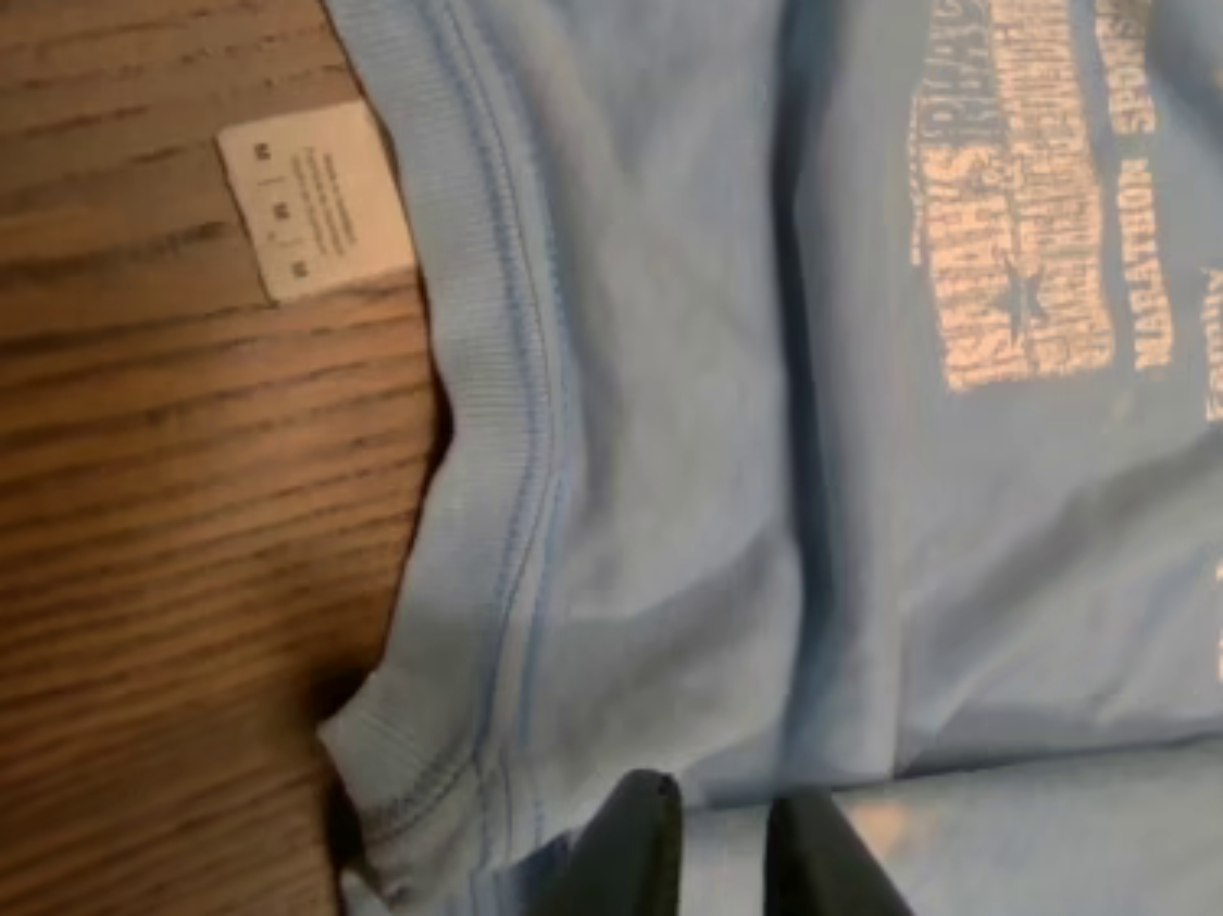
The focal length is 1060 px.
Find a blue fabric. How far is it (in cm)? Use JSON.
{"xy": [1094, 246], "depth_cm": 23.7}
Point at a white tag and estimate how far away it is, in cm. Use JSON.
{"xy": [311, 180], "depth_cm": 15.8}
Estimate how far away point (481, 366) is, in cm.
17.2
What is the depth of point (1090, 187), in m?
0.236
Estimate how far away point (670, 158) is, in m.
0.186
